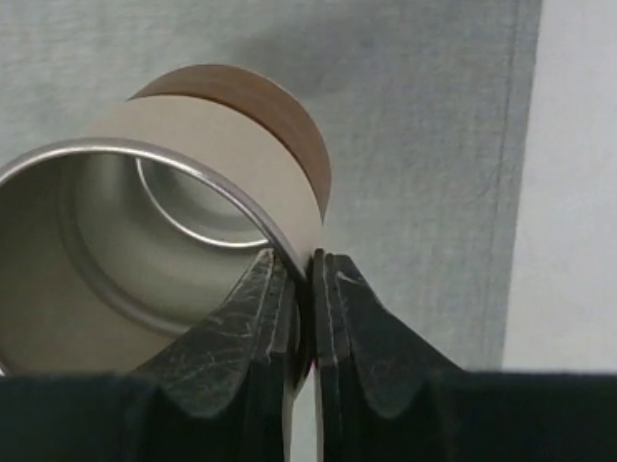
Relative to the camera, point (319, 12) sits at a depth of 27 centimeters.
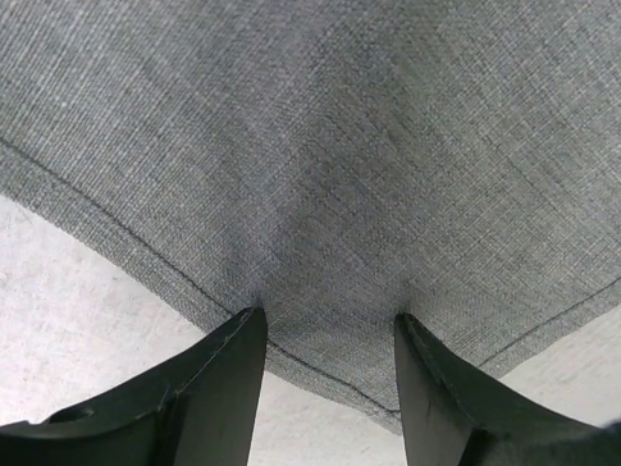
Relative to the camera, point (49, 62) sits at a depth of 11 centimeters.
